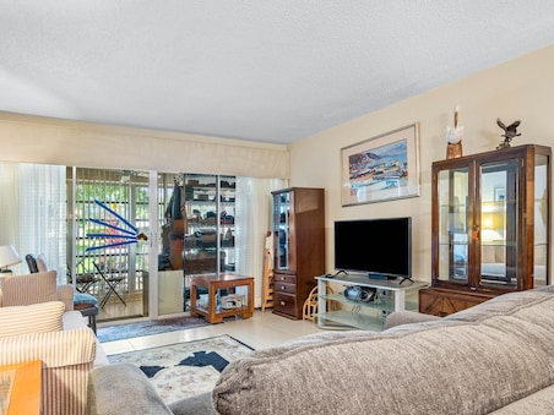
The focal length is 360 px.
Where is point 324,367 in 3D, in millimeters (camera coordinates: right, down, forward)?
(75, 262, 577)

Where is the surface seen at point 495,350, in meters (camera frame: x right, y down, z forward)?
(0.46, 0.30, 0.78)

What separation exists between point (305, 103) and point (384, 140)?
3.14 ft

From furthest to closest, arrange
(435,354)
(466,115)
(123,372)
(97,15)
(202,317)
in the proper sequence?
(202,317), (466,115), (97,15), (123,372), (435,354)

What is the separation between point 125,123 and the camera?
4.25 meters

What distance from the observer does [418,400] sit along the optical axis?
2.03ft

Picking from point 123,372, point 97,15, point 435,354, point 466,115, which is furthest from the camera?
point 466,115

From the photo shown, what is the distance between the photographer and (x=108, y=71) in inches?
112

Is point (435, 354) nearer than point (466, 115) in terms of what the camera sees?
Yes

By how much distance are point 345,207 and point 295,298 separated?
1305 mm

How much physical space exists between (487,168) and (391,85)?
44.8 inches

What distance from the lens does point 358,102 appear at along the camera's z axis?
12.5 feet

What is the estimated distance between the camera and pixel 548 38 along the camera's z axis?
8.77 feet

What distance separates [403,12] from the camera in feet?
7.36

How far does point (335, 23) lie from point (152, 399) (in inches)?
90.3

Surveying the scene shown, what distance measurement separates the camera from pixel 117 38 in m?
2.38

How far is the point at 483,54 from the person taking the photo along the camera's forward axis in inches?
112

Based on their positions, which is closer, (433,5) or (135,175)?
(433,5)

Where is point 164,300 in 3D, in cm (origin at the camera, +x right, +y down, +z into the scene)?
(-154, 128, 475)

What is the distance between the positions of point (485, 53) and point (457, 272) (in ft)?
5.50

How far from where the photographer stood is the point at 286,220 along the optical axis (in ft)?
15.9

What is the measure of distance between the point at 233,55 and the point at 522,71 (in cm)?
220

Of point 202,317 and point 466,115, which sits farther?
point 202,317
